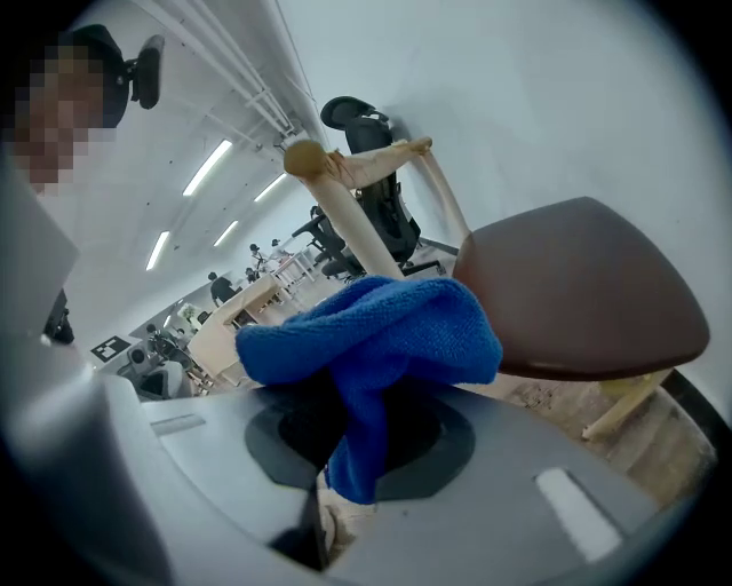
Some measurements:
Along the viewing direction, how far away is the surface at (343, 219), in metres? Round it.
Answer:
0.14 m
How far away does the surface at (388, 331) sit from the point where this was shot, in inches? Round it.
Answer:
3 in
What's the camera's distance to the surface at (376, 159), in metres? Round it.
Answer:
0.27 m
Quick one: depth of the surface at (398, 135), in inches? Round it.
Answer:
30 in
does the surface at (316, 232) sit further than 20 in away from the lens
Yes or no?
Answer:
Yes
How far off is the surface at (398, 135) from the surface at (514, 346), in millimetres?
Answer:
1088 mm
